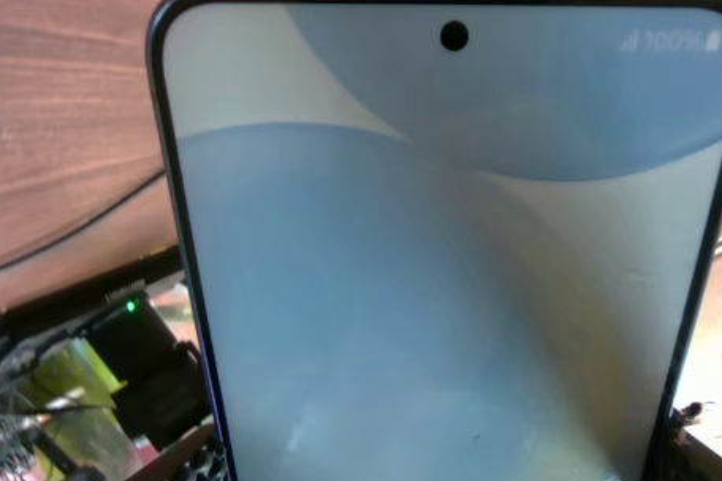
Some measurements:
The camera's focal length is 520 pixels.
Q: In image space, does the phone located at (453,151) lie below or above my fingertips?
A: The phone located at (453,151) appears above the fingertips in the image.
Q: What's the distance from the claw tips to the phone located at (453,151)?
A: It's 5.6 cm.
